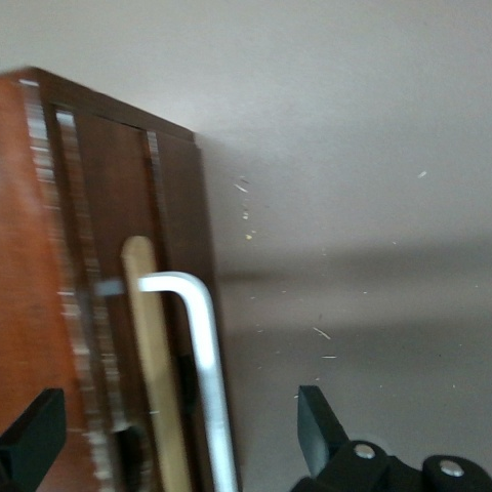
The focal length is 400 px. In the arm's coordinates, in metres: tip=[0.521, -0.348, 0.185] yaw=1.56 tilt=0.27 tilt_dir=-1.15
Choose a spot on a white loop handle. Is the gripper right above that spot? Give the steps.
White loop handle: pixel (209, 369)
Going straight down, the gripper lands at: (204, 360)
Gap right in the picture: about 0.002 m
Gap up in the picture: about -0.005 m
Picture right, in the arm's axes = (cos(yaw), sin(yaw)) = (cos(1.56), sin(1.56)) = (0.011, 1.000)
Picture up, in the arm's axes = (-sin(yaw), cos(yaw)) = (-1.000, 0.011)
Move = gap right * picture right + gap up * picture up = 0.002 * (0.011, 1.000) + (-0.005) * (-1.000, 0.011) = (0.005, 0.002) m
Goal = tip + move = (0.521, -0.348) + (0.005, 0.002) = (0.526, -0.346) m
Distance to move = sqrt(0.005^2 + 0.002^2) = 0.005 m
Lined up (within 0.02 m)? 0.005 < 0.02, so yes
